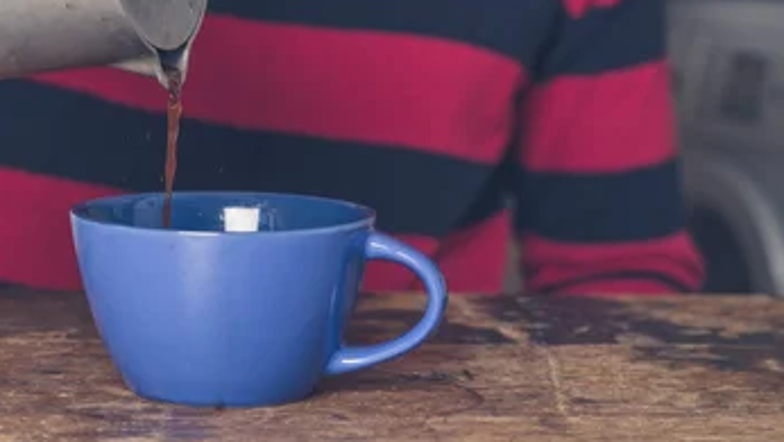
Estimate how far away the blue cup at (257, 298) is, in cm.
59.8
